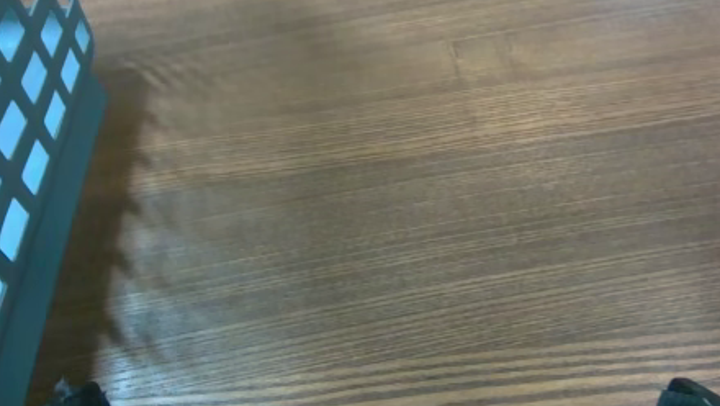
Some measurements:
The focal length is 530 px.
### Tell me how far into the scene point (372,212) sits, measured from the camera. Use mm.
Depth: 280 millimetres.

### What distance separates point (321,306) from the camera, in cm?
24.9 centimetres, roughly.

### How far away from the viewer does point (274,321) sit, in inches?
9.7 inches from the camera.

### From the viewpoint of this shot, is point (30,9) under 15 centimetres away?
nope

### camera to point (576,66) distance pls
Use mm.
It's about 333 millimetres away.

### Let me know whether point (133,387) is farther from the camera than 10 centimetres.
yep

